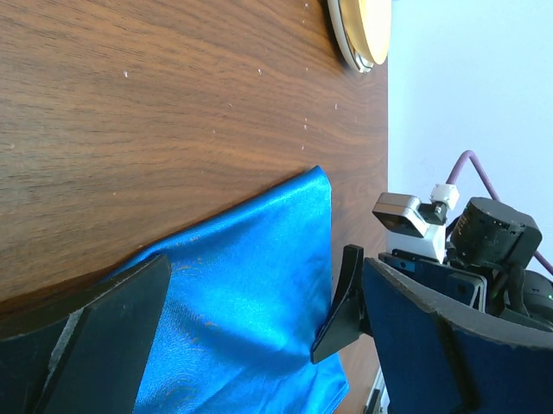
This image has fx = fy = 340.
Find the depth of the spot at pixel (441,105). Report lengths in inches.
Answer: 27.1
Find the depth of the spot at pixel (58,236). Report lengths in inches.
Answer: 4.5
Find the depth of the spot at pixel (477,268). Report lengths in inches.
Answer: 13.6
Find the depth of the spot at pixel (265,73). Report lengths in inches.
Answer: 9.2
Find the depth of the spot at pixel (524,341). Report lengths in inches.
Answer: 2.4
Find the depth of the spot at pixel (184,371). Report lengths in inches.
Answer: 6.6
